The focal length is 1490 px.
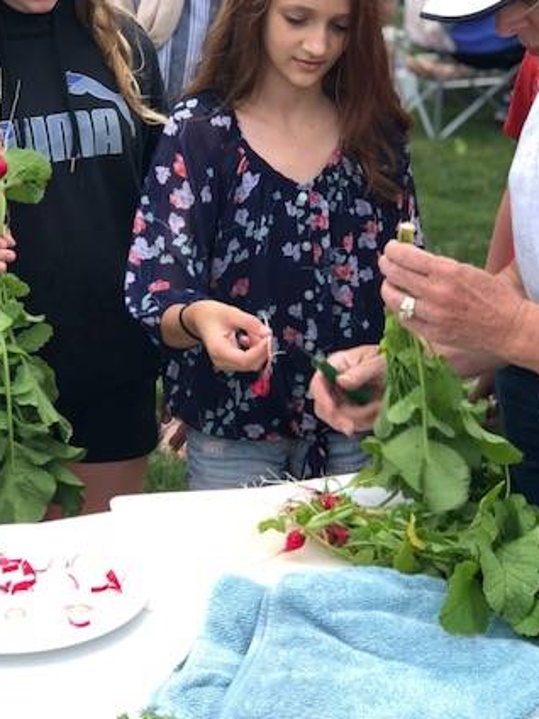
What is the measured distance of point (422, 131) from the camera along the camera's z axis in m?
8.68

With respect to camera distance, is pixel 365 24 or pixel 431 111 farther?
pixel 431 111

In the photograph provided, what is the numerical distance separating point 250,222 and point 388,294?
69 centimetres

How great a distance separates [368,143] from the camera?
2.69m

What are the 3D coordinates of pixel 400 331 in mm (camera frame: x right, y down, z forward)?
(179, -38, 2032)

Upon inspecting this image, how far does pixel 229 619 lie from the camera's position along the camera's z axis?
1.89m

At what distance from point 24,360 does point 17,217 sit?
15.8 inches

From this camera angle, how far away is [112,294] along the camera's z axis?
8.98ft

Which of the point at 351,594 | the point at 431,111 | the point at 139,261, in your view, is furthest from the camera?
the point at 431,111

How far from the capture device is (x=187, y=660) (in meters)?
1.85

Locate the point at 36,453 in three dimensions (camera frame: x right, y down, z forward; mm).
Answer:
(-364, 147, 2334)

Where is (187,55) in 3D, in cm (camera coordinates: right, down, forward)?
(-25, -94, 457)

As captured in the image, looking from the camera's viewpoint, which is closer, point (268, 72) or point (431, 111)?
point (268, 72)

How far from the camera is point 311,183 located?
2.64 meters

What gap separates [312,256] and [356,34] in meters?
0.40

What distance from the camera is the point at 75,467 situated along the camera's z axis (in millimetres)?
2855

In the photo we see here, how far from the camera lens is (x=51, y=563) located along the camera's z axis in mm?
2114

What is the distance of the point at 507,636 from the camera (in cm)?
188

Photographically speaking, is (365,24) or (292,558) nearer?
(292,558)

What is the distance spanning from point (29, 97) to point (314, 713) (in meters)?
1.38

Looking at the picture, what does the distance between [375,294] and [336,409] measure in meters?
0.51

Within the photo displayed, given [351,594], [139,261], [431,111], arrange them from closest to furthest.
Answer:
[351,594]
[139,261]
[431,111]

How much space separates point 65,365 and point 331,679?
44.5 inches
